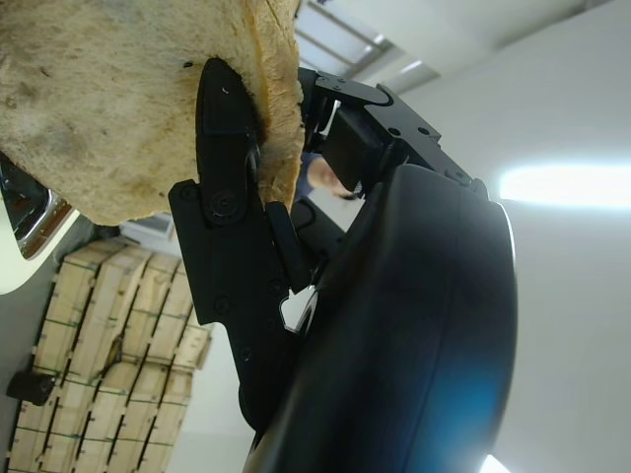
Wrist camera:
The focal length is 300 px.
What's the z-distance of point (97, 436) from the camera? [metres] Return JSON.
=> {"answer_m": 2.74}
What is the depth value of point (111, 439)? [metres] Return JSON.
=> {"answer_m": 2.79}
From point (227, 233), how far is point (101, 403)? [metres] Return JSON.
=> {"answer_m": 3.59}
I want to know how far point (120, 300) is from the camera. [metres] Return JSON.
=> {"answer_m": 2.62}
From the camera's point of view, is point (100, 237) more than 1m away? Return JSON.
=> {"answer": true}
From point (111, 439), how far is point (97, 436)? [metres] Return JSON.
=> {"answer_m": 0.13}
